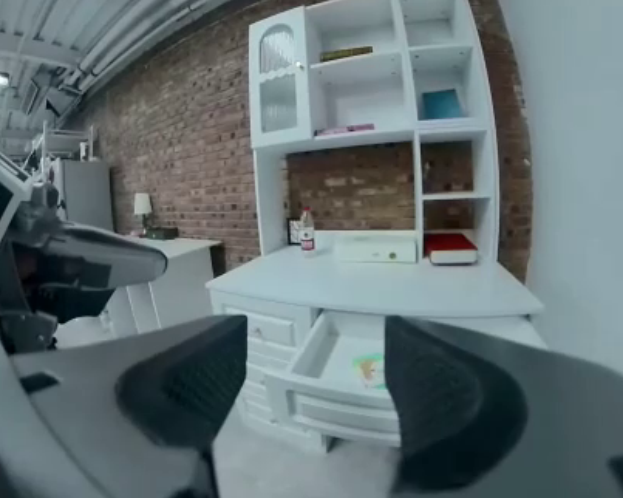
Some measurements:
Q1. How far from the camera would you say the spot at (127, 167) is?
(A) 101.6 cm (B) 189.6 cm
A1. B

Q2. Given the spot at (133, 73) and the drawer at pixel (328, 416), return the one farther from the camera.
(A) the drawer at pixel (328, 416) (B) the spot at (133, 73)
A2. B

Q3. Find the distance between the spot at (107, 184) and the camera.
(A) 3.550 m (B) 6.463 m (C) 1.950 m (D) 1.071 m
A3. C

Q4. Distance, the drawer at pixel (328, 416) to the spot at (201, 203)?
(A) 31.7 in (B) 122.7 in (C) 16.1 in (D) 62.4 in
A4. D

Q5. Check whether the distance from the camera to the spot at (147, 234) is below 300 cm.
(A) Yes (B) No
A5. A

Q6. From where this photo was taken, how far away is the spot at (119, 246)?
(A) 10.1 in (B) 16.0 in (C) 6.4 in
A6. C

